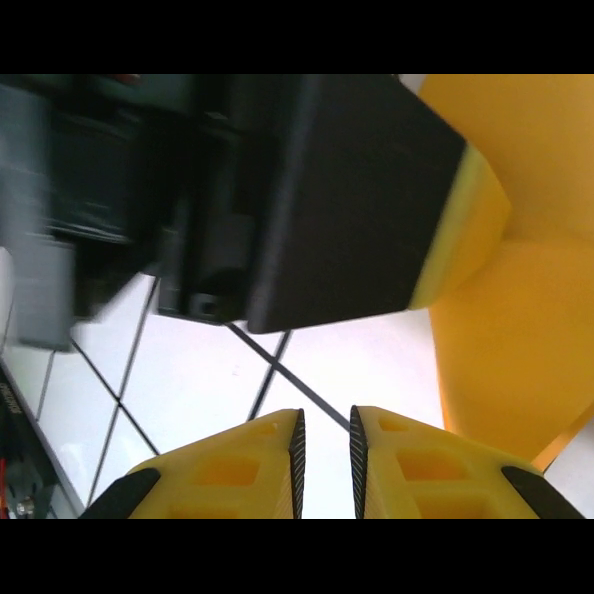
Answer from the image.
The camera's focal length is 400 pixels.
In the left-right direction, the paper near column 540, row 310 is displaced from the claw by 0.06 metres to the right.
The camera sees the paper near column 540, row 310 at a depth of 0.11 metres.
